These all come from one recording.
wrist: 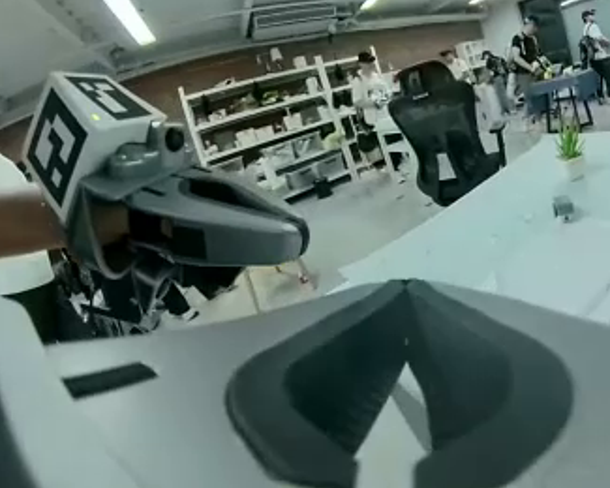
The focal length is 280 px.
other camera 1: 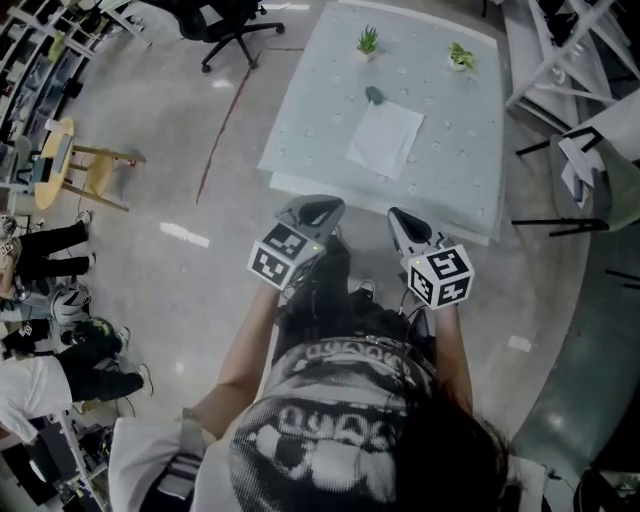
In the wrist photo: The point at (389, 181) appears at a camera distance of 3.56 m.
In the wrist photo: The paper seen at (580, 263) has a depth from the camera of 0.24 m.
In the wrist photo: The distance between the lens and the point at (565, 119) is 2.51 m.
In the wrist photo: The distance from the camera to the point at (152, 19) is 2.96 m.
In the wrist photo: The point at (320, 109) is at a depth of 4.01 m.
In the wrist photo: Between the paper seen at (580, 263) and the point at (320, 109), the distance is 4.29 m.
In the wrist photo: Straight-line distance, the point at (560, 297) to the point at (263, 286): 2.22 m.
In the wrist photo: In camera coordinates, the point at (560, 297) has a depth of 0.23 m.
